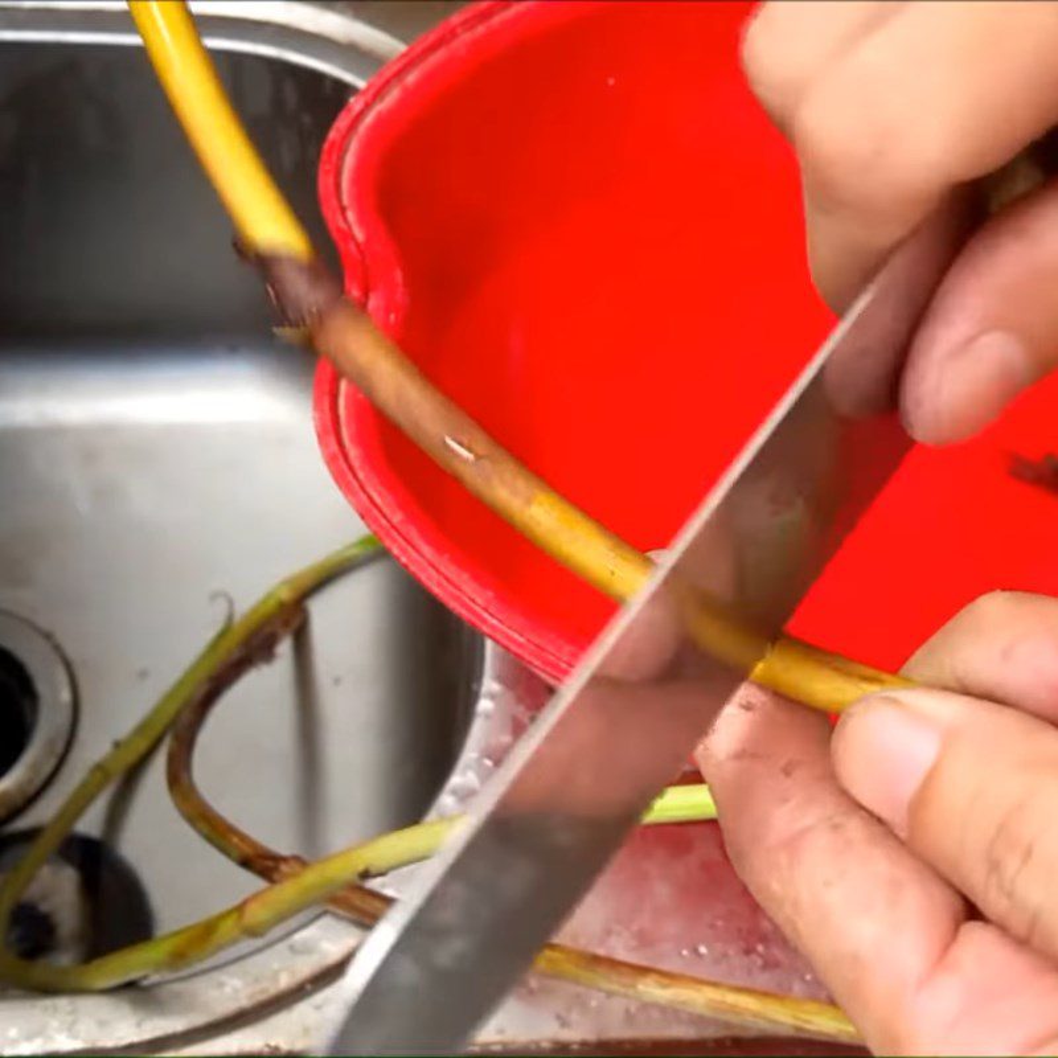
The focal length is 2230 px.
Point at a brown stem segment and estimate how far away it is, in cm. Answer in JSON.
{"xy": [548, 959], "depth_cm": 34.7}
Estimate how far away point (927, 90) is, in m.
0.248
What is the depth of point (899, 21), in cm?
24.2
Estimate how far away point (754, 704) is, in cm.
31.9
